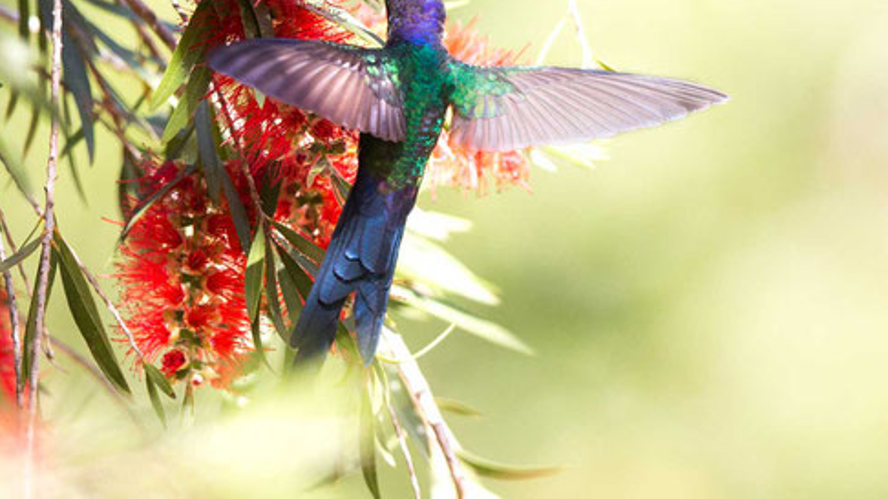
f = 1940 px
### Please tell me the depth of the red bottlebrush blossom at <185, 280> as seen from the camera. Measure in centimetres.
61.4 centimetres

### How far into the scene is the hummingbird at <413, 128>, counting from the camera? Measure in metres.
0.641 metres

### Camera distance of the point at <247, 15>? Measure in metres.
0.596 metres

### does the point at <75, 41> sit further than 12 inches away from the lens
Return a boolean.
true

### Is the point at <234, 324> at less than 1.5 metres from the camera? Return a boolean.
true

